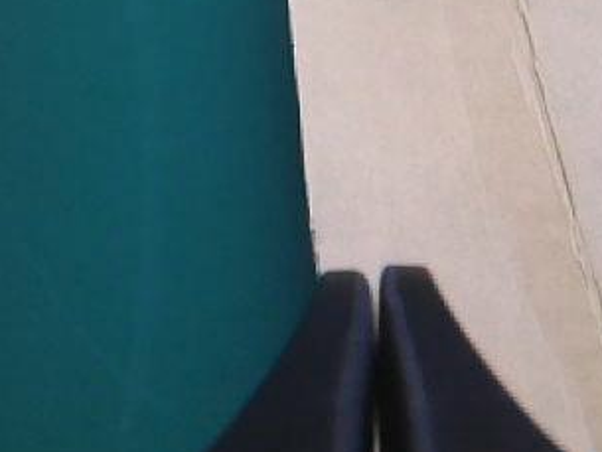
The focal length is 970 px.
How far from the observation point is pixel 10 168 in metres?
0.43

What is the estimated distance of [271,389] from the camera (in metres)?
0.09

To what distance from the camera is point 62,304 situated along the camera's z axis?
1.334 ft

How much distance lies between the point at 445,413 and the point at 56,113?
37.9 centimetres

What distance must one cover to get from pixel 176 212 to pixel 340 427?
0.33 m

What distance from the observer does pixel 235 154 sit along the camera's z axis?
0.41 metres

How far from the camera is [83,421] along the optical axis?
1.272 ft

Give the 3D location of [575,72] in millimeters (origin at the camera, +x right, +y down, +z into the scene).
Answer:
(106, -59, 369)

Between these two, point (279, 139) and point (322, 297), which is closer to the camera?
point (322, 297)

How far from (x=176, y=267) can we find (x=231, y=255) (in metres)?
0.02

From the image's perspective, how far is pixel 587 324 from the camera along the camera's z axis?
0.34 m

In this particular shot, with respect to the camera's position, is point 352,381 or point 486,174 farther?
point 486,174

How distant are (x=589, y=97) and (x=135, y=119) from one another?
7.60 inches

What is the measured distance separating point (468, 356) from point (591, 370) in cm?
25.2

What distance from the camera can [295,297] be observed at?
384mm

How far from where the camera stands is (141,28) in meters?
0.45

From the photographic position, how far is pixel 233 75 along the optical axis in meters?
0.42

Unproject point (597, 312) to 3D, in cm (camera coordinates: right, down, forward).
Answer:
(10.2, 3.0, 33.8)

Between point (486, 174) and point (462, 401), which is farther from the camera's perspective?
point (486, 174)

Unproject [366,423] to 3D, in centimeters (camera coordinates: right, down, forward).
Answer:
(0.6, 1.8, 9.4)

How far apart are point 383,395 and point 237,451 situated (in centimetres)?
2.4
